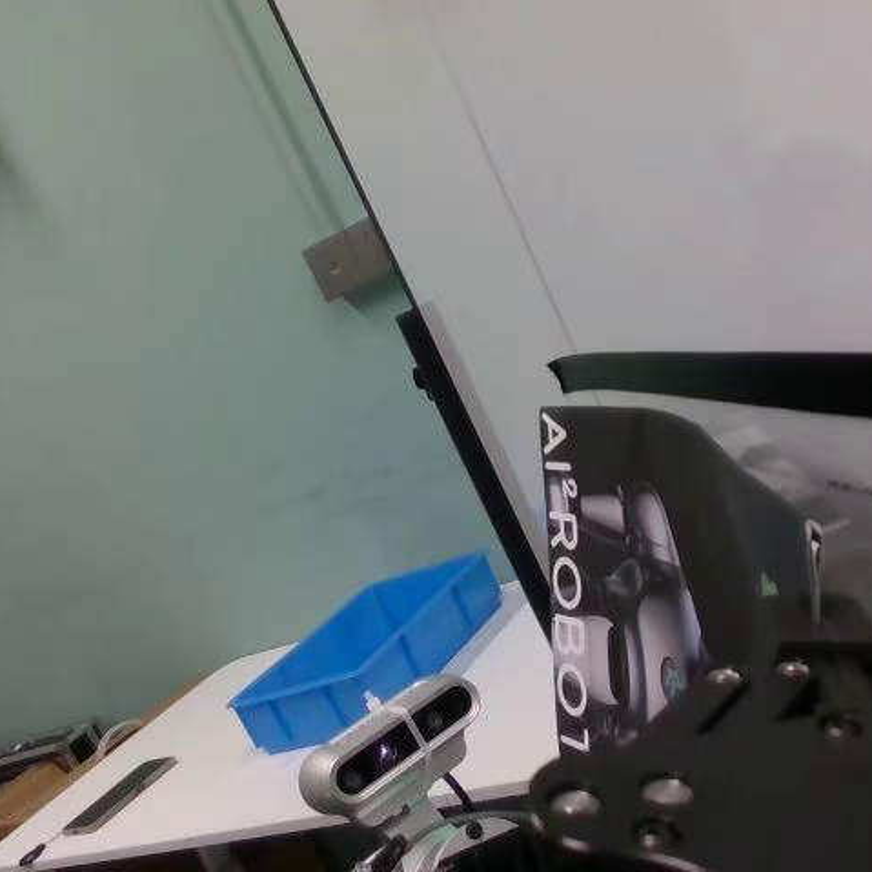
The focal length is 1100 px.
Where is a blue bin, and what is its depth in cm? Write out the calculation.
Pixel: (314, 707)
Edge pixels: (246, 727), (491, 574)
Size in pixels = sqrt((491 - 246)**2 + (727 - 574)**2) = 289 px
True size ~ 39.1 cm
Depth = focal length * true size / size in pixels = 1100 * 39.1 / 289 = 148.8 cm
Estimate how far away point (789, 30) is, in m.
0.21
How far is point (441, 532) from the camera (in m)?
1.73
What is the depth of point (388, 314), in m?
1.61
